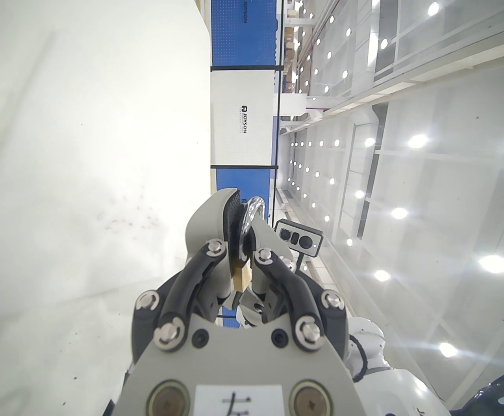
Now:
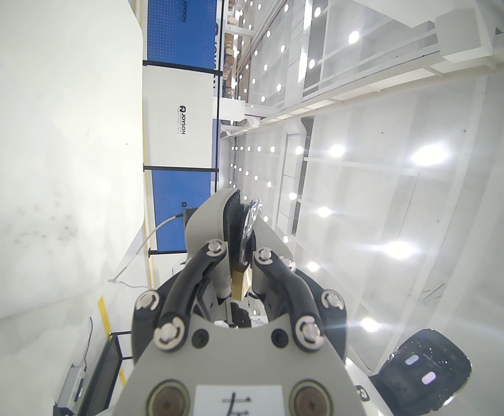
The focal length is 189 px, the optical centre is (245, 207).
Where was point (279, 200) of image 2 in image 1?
[343, 199]
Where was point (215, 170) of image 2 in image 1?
[275, 167]
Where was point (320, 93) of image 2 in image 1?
[396, 75]
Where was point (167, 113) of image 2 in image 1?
[230, 114]
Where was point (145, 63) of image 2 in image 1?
[211, 69]
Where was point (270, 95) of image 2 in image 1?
[334, 85]
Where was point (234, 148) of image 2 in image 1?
[294, 144]
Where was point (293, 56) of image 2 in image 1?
[361, 39]
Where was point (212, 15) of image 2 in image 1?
[272, 12]
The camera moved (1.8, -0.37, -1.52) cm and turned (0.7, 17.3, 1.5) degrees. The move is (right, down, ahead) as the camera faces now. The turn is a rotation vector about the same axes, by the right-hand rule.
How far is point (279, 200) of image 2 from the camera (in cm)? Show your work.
Match in image 1: (343, 199)
Lens distortion: small
With the camera's turn undone = (343, 199) rotated by (-0.7, -17.3, -1.5) degrees = (278, 200)
Disparity in x = 278 - 279 = -1 px, too small to triangulate
Depth by eye ≈ 633.3 cm
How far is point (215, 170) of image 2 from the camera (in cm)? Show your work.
Match in image 1: (275, 167)
Lens distortion: small
With the camera's turn undone = (275, 167) rotated by (-0.7, -17.3, -1.5) degrees = (216, 169)
Disparity in x = 216 - 215 = 1 px, too small to triangulate
Depth by eye ≈ 303.9 cm
